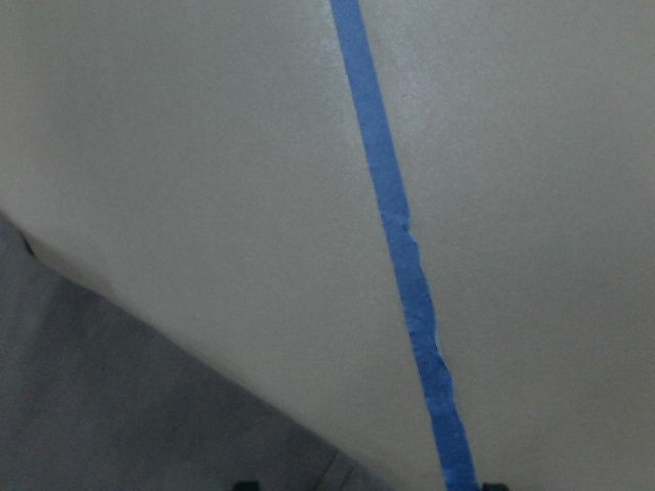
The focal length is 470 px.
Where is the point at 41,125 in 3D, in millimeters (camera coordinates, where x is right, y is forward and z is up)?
(-113, 186, 47)

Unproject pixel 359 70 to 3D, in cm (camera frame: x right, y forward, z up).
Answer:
(1.1, 17.3, 6.4)

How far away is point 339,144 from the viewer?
171 mm

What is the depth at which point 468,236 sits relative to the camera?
0.161m

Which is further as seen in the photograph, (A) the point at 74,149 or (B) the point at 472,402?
(A) the point at 74,149

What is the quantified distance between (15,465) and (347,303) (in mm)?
133

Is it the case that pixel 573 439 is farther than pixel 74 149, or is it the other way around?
pixel 74 149

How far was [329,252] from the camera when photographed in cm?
16.6

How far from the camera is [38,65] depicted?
19.0 centimetres

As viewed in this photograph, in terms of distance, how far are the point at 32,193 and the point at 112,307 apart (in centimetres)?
5.6

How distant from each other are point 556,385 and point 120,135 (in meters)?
0.179

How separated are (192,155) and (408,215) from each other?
0.083 meters

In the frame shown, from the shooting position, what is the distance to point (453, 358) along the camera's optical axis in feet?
0.514

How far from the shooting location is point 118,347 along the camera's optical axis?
6.72 inches

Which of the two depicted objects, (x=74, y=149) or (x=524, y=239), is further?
(x=74, y=149)

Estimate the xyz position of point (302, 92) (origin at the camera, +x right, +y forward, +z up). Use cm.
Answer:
(-1.0, 17.5, 5.6)

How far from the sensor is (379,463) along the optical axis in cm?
15.5

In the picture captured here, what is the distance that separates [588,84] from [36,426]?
0.230 m

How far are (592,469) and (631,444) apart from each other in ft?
0.048

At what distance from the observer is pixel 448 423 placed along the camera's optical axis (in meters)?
0.154

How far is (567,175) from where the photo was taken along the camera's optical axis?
0.160 m
